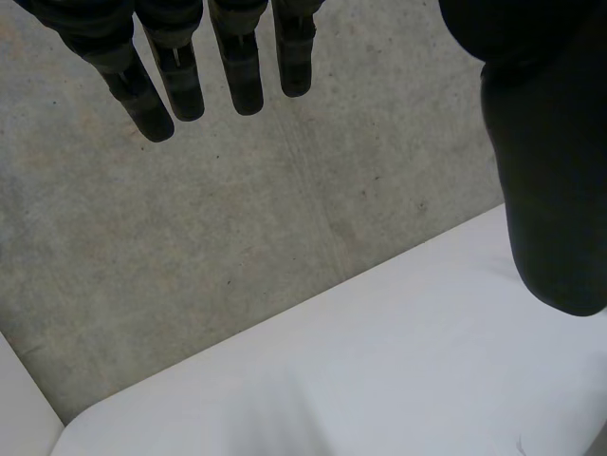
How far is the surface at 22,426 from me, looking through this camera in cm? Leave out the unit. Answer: 54.6
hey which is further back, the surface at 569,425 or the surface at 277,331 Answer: surface at 277,331
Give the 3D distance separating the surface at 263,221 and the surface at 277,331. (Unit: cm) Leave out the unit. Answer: 20.0
